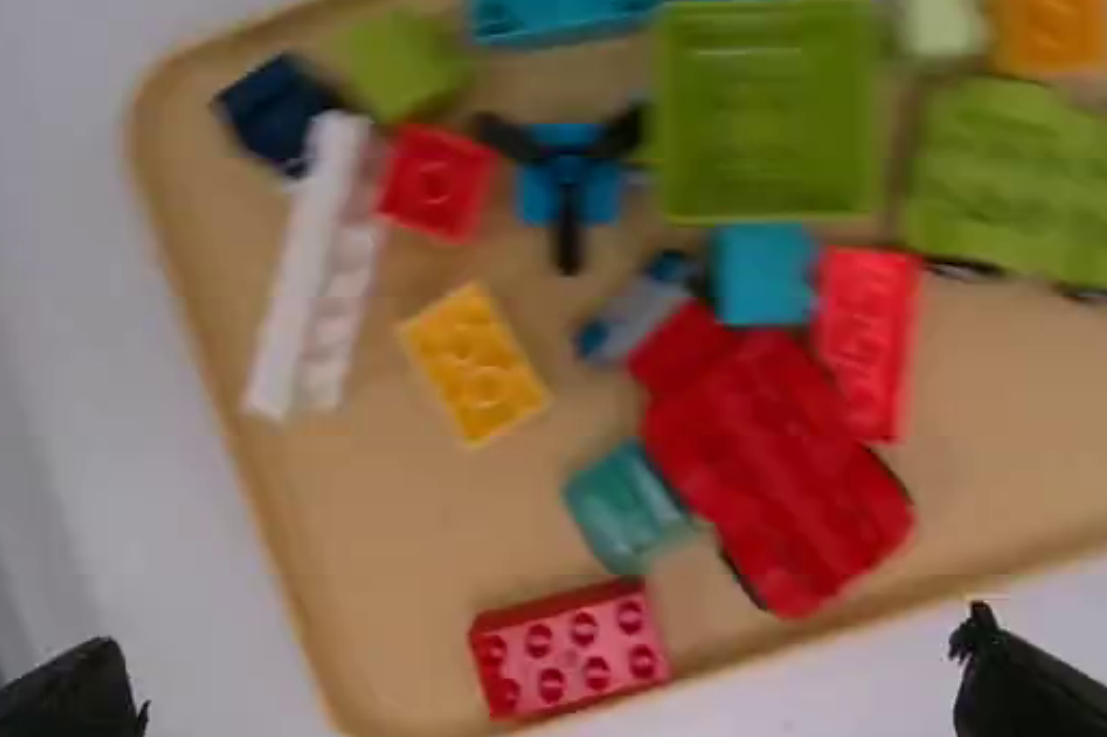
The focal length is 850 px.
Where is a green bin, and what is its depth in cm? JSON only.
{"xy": [765, 105], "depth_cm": 26.5}
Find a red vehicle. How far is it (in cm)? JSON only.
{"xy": [785, 475], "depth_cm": 26.7}
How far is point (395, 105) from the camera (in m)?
0.268
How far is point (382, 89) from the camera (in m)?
0.268
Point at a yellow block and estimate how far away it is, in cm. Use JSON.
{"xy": [473, 360], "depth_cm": 27.9}
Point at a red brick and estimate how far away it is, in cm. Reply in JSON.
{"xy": [570, 651], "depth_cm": 28.7}
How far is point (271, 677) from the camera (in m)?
0.317
